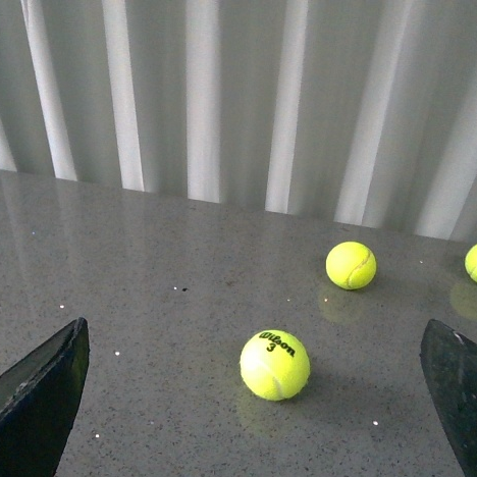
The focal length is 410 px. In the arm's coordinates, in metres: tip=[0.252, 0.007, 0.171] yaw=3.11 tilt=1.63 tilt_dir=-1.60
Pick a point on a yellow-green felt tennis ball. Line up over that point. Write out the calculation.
Yellow-green felt tennis ball: at (274, 362)
Going straight down, the gripper lands: below the image
Gap right in the image ≈ 0.051 m
Gap up in the image ≈ 0.210 m
Image right, in the arm's axes = (cos(yaw), sin(yaw)) = (cos(3.11), sin(3.11)) = (-1.000, 0.032)
Image up, in the arm's axes = (-sin(yaw), cos(yaw)) = (-0.032, -1.000)
Move = gap right × image right + gap up × image up = 0.051 × (-1.000, 0.032) + 0.210 × (-0.032, -1.000) = (-0.058, -0.208) m
New position = tip + move = (0.252, 0.007) + (-0.058, -0.208) = (0.194, -0.201) m
Length of the move = √((-0.058)² + (-0.208)²) = 0.216 m
Lined up before the move (within 0.02 m)? 0.216 ≥ 0.02, so no
